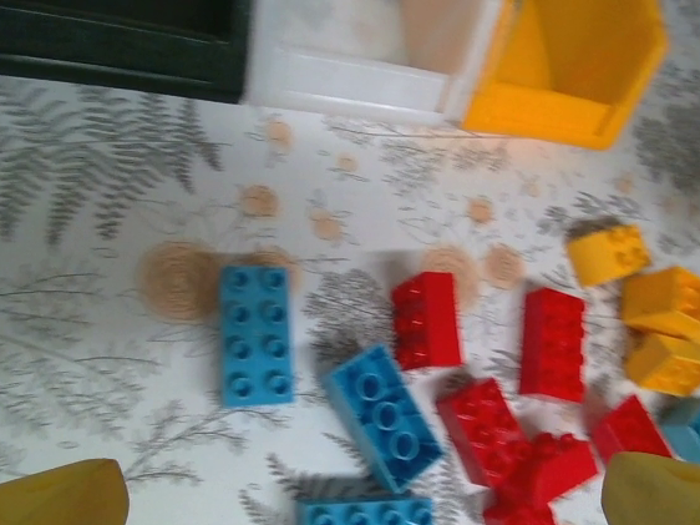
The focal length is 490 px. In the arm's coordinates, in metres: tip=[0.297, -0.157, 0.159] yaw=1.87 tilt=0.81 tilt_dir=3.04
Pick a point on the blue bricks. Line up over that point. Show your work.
Blue bricks: at (257, 333)
Going straight down, the gripper lands at: (246, 456)
Error right in the picture ~ -0.001 m
Error up in the picture ~ 0.054 m
Picture right, in the arm's axes = (cos(yaw), sin(yaw)) = (cos(1.87), sin(1.87)) = (-0.295, 0.956)
Picture up, in the arm's axes = (-sin(yaw), cos(yaw)) = (-0.956, -0.295)
Move = error right * picture right + error up * picture up = -0.001 * (-0.295, 0.956) + 0.054 * (-0.956, -0.295) = (-0.051, -0.017) m
Goal = tip + move = (0.297, -0.157) + (-0.051, -0.017) = (0.246, -0.174) m
Length of the move = sqrt((-0.051)**2 + (-0.017)**2) = 0.054 m
Lined up before moving (within 0.02 m)? 0.054 >= 0.02, so no
